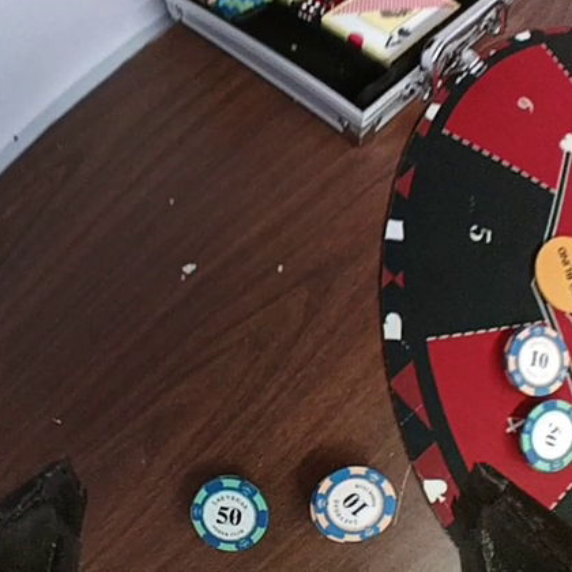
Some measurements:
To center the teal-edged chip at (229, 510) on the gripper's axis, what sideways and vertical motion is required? left by 2.0cm; down by 11.9cm
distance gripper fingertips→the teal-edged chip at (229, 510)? 14.3cm
